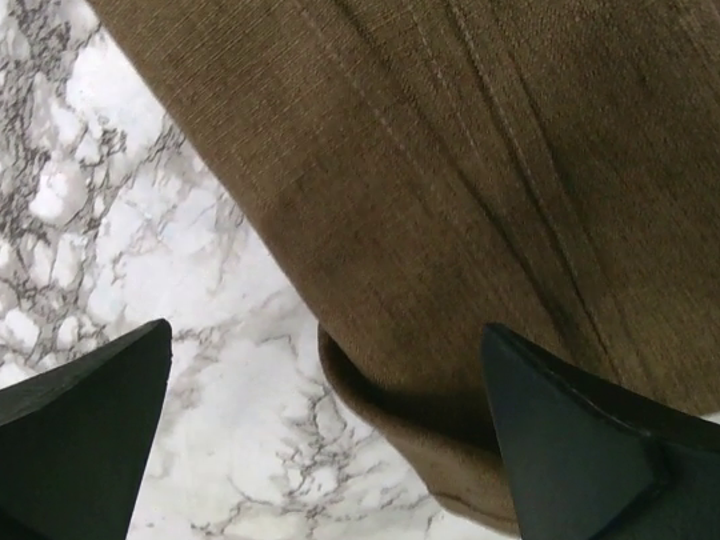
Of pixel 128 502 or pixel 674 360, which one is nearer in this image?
pixel 128 502

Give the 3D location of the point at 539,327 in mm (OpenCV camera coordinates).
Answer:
(57, 18, 169)

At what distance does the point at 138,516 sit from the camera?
0.312 meters

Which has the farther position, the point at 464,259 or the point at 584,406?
the point at 464,259

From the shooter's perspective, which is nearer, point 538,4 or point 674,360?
point 538,4

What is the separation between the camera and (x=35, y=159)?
8.56 inches

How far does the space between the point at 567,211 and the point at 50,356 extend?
0.858 feet

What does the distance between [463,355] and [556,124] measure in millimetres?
81

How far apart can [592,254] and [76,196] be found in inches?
8.00

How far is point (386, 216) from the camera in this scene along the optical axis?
0.544 feet

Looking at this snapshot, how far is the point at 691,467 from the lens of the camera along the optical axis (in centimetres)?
5.8

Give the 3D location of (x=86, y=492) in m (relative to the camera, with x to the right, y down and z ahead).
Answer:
(-0.052, 0.043, 0.099)

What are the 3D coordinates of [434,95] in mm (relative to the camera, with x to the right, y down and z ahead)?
(21, -50, 150)

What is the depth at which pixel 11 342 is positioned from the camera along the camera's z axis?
27.5cm

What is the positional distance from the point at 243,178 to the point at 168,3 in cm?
5.3

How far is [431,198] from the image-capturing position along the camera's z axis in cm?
16.2

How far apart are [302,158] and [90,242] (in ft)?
0.409

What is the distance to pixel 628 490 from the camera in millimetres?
72

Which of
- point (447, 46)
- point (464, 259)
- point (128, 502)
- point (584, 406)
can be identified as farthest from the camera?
point (464, 259)

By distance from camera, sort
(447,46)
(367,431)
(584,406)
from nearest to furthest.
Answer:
1. (584,406)
2. (447,46)
3. (367,431)

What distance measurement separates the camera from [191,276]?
0.221 meters

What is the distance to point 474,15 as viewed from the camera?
13.7 centimetres
